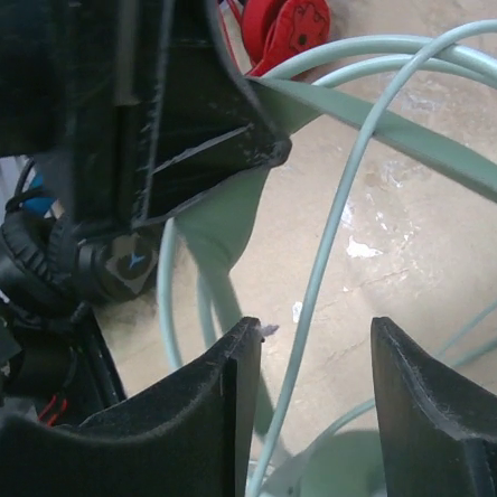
1. Suppose each object is pasted where the other one was. Is the red headphones at (285, 25) now to the right or left of the small black headphones at (58, 273)?
left
2. Panning a tight window horizontally from the small black headphones at (58, 273) toward the red headphones at (285, 25): is that a pan to the right or left?
right
